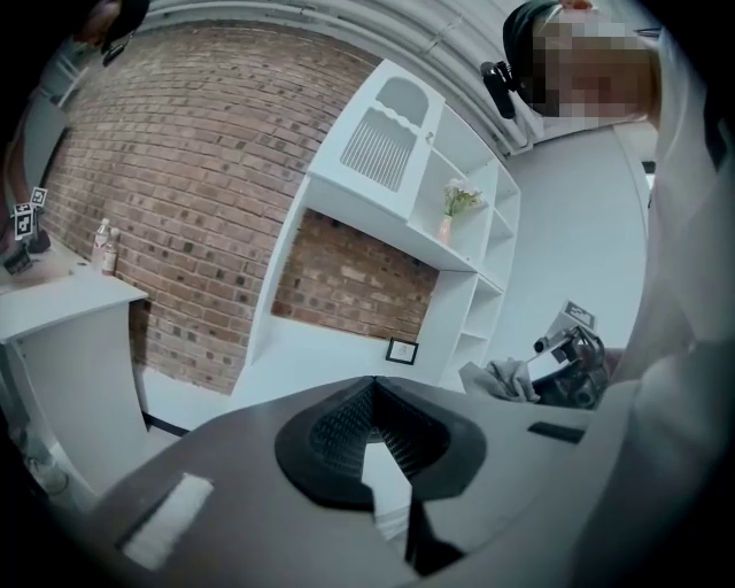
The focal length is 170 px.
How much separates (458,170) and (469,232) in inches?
11.47

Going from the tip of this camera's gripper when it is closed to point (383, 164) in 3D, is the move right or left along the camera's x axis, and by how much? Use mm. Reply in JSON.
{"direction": "right", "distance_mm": 27}

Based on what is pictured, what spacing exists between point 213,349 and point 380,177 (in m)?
0.917

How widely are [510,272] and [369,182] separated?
0.870m

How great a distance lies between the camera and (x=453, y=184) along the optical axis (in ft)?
1.826

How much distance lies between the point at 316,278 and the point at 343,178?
0.432 metres

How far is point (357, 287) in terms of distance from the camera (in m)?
0.796

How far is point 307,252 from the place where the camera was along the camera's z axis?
0.686 m

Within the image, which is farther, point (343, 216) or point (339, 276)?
point (339, 276)

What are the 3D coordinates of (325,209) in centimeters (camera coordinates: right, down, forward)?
(-16.1, -29.5, 57.6)

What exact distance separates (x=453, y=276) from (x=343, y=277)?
51.5cm

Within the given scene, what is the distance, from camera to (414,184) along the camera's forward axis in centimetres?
46.5

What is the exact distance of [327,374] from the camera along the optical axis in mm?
492

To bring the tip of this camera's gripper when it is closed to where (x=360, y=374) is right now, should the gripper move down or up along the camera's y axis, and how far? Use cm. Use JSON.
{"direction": "down", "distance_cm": 23.4}

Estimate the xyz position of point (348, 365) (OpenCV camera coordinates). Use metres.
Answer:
(-0.081, 0.273, 0.607)

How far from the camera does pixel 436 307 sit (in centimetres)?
82.3

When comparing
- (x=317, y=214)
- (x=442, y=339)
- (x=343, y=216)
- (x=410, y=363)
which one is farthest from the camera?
(x=410, y=363)

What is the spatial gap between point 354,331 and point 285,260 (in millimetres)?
448

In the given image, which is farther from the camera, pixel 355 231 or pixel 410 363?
pixel 410 363

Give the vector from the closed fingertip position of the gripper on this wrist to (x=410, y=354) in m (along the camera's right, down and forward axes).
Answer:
(0.192, 0.259, 0.717)

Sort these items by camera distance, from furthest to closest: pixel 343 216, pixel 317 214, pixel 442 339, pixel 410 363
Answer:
pixel 410 363
pixel 442 339
pixel 317 214
pixel 343 216

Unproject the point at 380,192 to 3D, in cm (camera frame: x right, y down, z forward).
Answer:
(2.7, -27.0, 43.1)

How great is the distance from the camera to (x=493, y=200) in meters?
0.666

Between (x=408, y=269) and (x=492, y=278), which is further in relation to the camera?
(x=408, y=269)

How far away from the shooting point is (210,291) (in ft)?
1.806

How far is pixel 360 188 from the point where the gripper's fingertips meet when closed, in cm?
43.9

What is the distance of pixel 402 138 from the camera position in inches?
17.14
